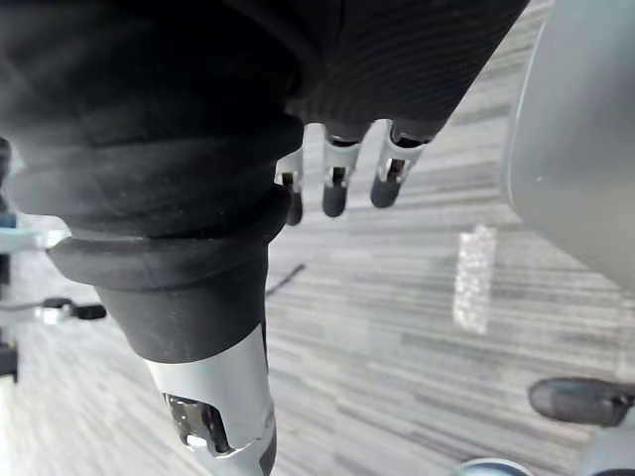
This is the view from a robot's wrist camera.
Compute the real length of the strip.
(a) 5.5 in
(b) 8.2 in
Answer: b
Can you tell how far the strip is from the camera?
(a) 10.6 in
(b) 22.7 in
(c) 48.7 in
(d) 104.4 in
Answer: b
